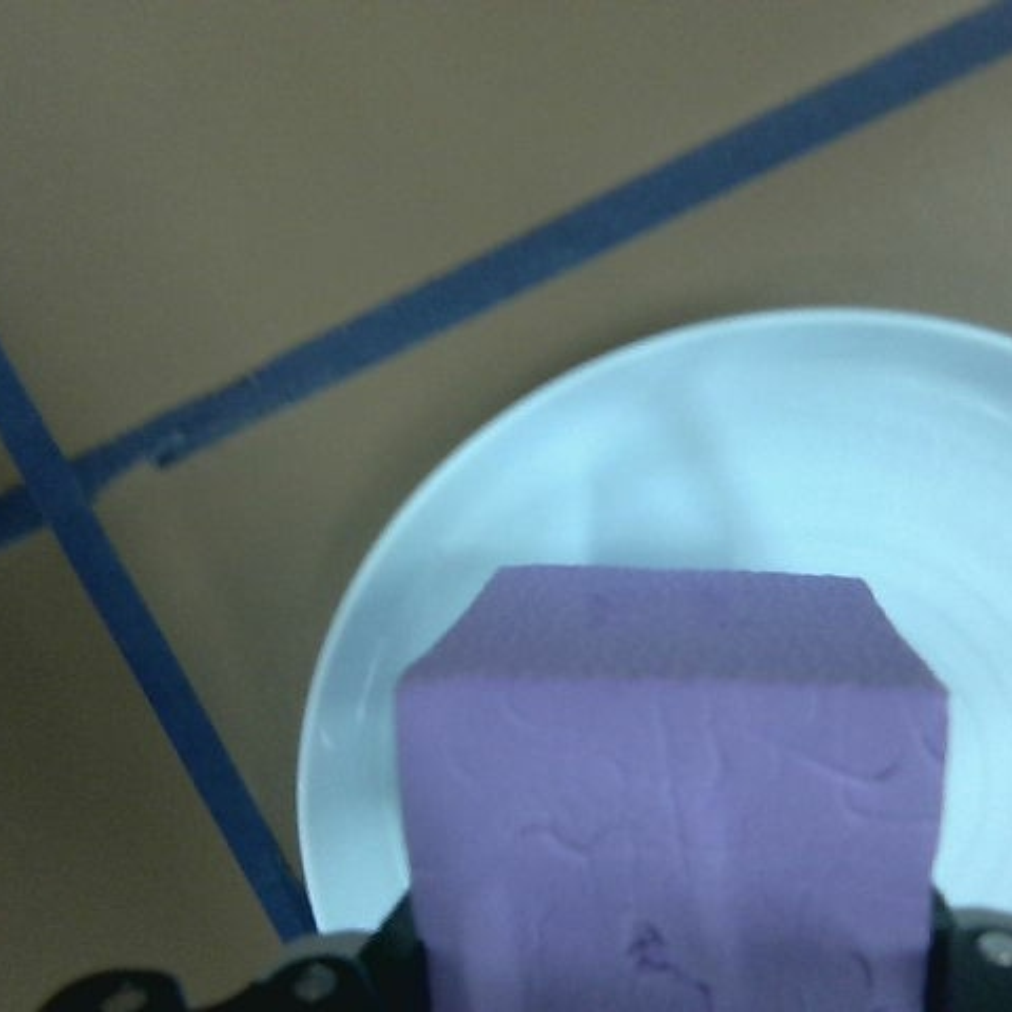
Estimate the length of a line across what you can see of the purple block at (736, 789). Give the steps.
Physical span ≈ 6.2 cm
Opposite edges: (401, 789), (943, 789)
Span in pixels = 943 − 401 = 542 px
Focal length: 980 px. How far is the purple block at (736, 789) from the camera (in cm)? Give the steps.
Depth = focal length × physical span ÷ span in pixels = 980 × 6.2 ÷ 542 = 11.2 cm
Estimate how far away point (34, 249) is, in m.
0.187
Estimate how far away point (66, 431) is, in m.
0.193
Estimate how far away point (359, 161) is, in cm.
18.1
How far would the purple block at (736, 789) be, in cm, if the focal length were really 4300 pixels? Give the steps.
Depth = focal length × physical span ÷ span in pixels = 4300 × 6.2 ÷ 542 = 49.2 cm
